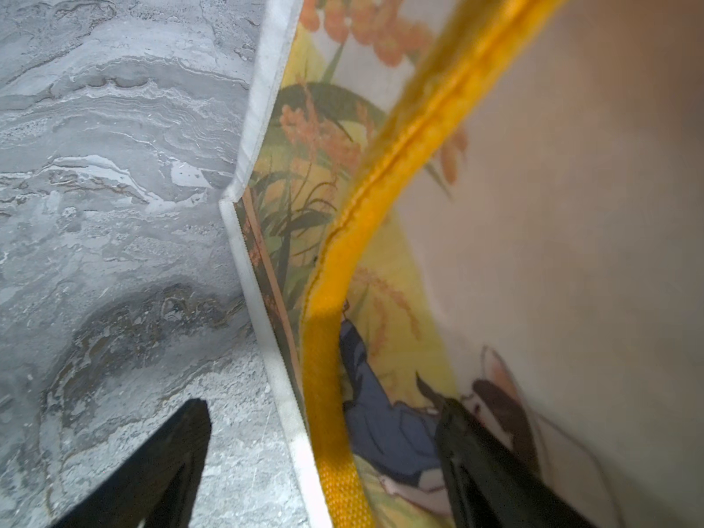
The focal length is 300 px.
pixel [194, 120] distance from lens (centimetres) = 24.1
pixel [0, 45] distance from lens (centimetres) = 22.1
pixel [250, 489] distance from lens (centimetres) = 18.3
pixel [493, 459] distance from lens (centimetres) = 7.3
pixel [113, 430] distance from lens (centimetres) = 17.4
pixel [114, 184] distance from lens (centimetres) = 21.2
